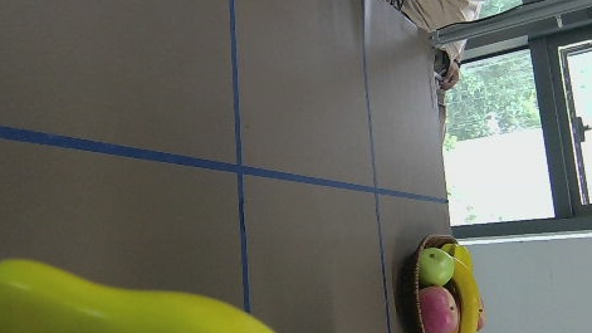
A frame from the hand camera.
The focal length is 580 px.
grip width for the green apple @ 438,264 = 6 cm.
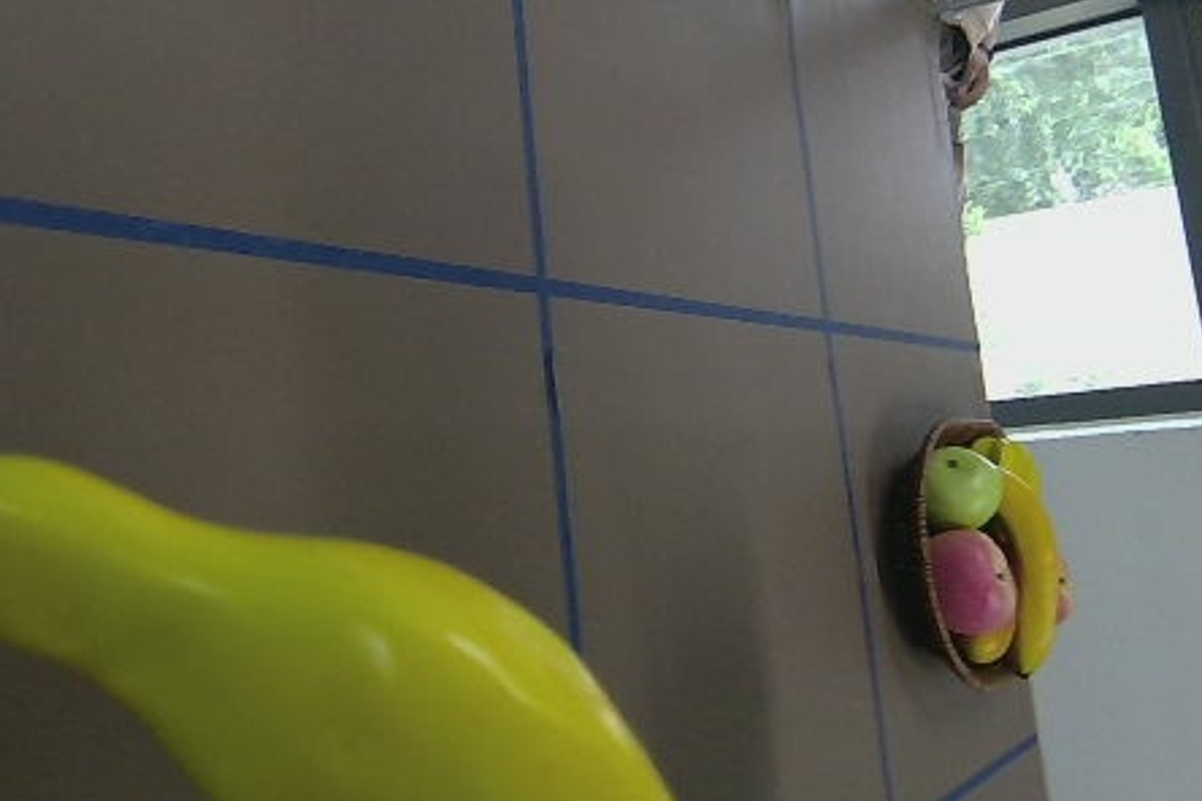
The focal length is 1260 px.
grip width for the red apple @ 973,577 = 6 cm.
